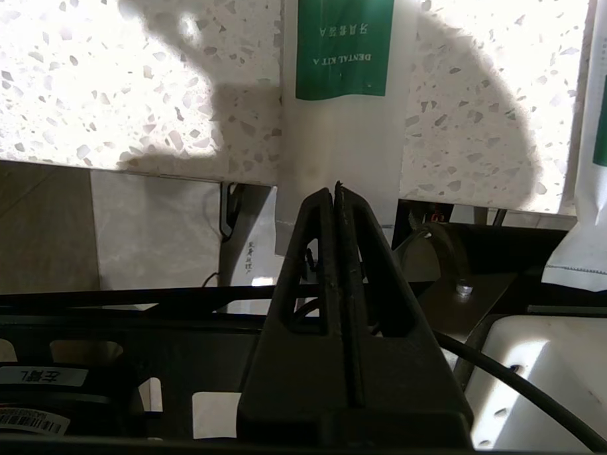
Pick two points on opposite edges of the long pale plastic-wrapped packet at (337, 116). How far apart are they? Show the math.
Actual span ≈ 3.8 cm
Endpoints: (284, 115), (404, 119)
Span in the image = √((404 - 284)² + (119 - 115)²) = 120 px
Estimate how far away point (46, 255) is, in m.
0.857
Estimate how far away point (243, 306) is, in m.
0.232
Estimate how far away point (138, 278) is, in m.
1.178
